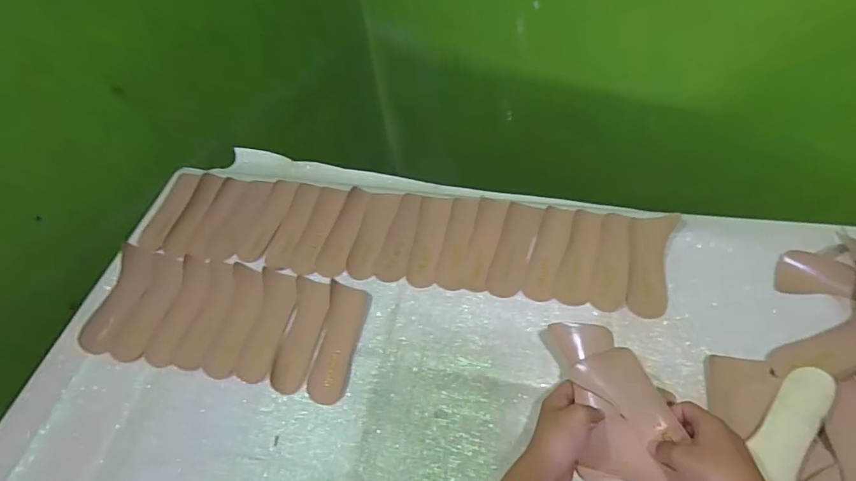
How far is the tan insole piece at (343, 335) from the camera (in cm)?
60.7
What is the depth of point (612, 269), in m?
0.64
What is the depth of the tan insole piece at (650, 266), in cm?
63.5
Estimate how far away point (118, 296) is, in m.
0.66
